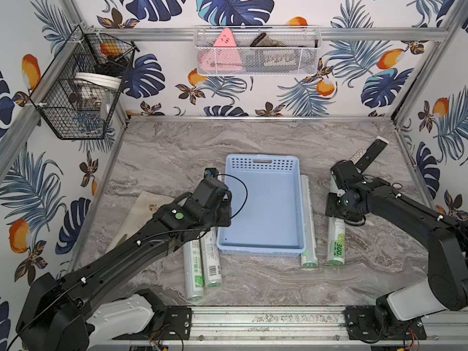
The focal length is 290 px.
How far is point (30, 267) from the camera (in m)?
0.740
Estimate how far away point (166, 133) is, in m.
1.182
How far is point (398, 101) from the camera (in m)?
1.226
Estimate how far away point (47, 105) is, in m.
0.742
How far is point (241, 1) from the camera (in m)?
0.894
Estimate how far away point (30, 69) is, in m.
0.728
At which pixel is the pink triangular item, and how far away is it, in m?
(223, 56), 0.885 m
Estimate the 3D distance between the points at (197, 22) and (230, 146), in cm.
46.1
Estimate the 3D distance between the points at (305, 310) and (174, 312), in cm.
35.7
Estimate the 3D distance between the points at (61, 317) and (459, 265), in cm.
58.6
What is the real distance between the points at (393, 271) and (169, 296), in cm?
65.0
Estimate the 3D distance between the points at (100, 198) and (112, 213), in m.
0.106
